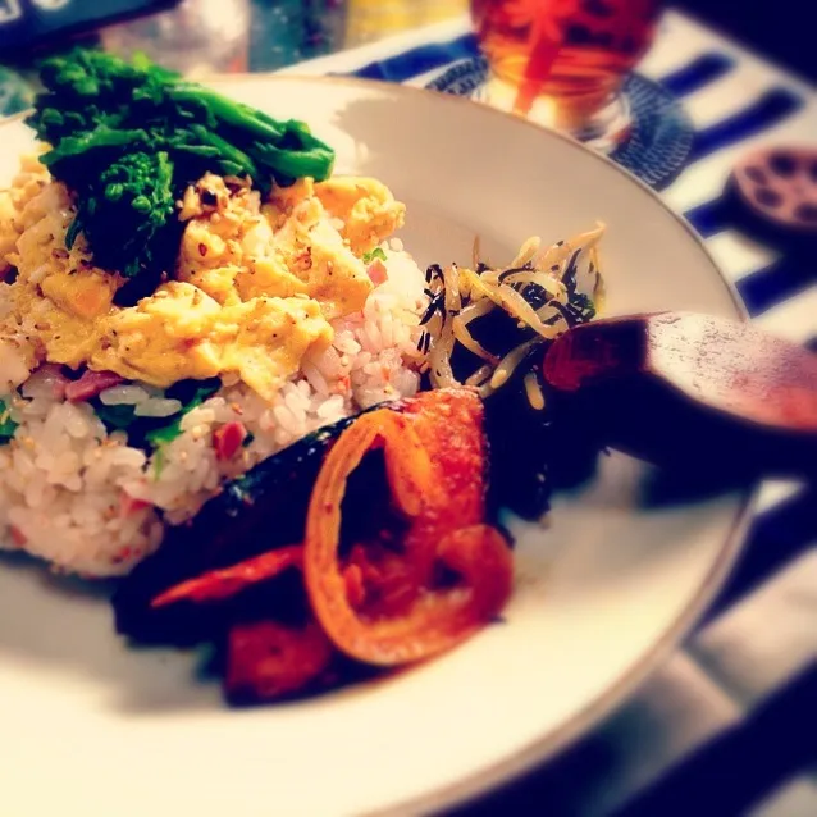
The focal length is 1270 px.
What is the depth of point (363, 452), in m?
0.310
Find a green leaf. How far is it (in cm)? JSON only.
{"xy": [177, 423], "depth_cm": 32.0}
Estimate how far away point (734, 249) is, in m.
0.388
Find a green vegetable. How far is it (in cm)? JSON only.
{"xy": [154, 151], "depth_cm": 32.8}
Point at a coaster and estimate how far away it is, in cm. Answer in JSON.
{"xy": [648, 121], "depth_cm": 43.0}
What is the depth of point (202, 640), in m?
0.306
